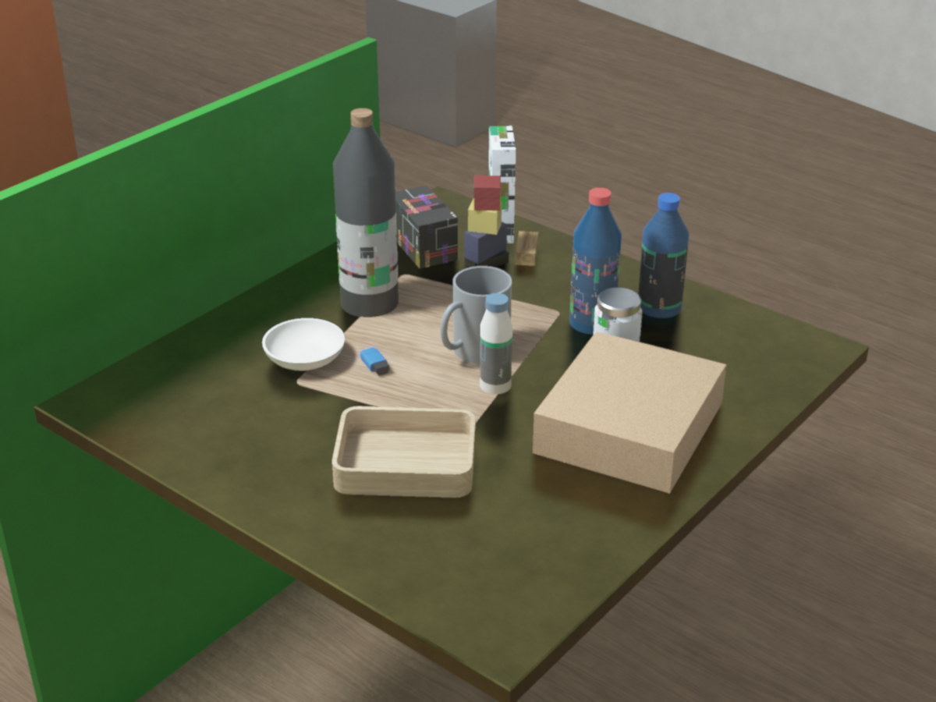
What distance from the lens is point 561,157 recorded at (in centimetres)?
443.4

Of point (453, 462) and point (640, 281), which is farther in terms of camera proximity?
point (640, 281)

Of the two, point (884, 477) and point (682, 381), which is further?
point (884, 477)

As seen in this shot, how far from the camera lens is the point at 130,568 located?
2410mm

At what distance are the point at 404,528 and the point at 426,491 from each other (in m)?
0.066

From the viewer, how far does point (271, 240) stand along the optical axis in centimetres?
239.9

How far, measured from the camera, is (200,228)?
2256 millimetres

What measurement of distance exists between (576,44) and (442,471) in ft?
12.286

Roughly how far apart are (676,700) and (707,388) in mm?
920

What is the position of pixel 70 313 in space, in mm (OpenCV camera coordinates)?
(-593, -56, 2103)

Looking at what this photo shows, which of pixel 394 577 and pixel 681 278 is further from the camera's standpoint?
pixel 681 278

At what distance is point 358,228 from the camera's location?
2.027 metres

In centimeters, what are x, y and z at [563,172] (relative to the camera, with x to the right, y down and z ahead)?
(29.4, -54.9, 434.2)

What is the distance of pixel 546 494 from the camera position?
176.3 cm

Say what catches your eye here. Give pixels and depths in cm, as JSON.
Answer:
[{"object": "box", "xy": [629, 411], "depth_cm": 180.0}]

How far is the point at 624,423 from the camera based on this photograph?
1778mm

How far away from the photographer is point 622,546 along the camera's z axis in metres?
1.682

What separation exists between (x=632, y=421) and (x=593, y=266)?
312mm
